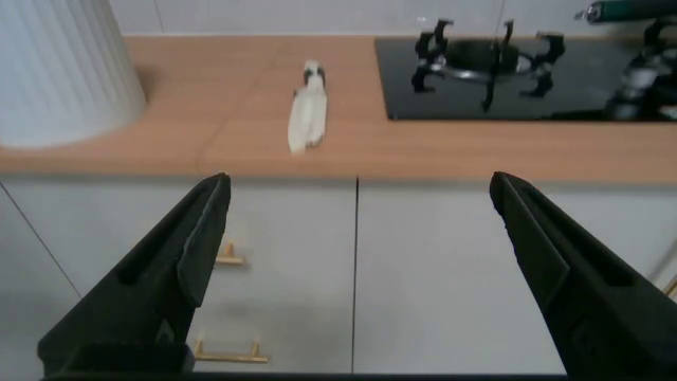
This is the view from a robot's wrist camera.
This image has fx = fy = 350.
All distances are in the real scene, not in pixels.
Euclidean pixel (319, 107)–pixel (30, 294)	55 centimetres.
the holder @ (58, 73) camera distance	34 centimetres.
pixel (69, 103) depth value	36 centimetres.
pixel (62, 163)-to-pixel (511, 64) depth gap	21 centimetres.
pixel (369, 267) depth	50 centimetres.
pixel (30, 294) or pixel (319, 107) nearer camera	Pixel (319, 107).
